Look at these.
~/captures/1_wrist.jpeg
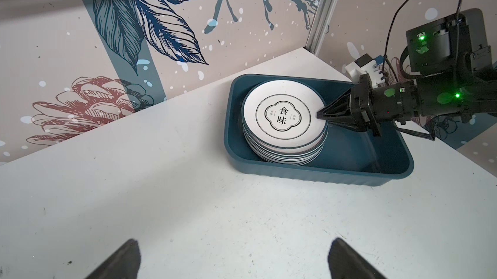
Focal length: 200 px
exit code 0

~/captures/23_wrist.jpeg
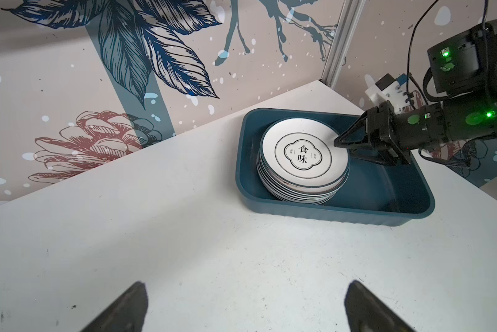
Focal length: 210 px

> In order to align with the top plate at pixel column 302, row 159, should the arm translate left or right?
Right, as far as I can tell.
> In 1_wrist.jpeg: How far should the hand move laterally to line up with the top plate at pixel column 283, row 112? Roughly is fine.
I'd say 12cm to the right.
